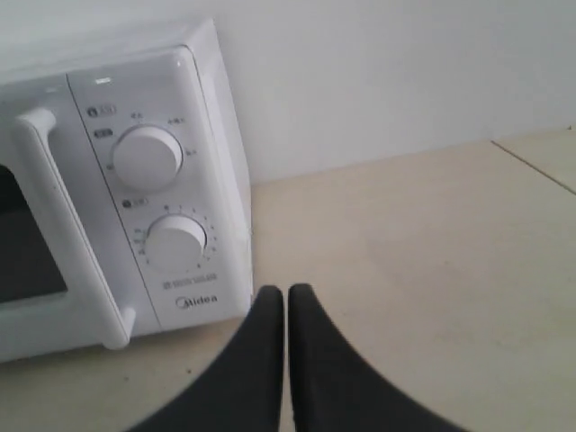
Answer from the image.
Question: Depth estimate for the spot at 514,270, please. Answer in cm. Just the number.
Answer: 43.0

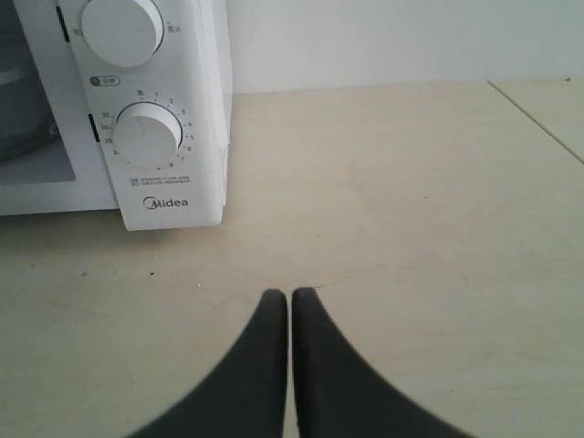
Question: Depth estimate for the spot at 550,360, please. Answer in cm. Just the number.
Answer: 30.1

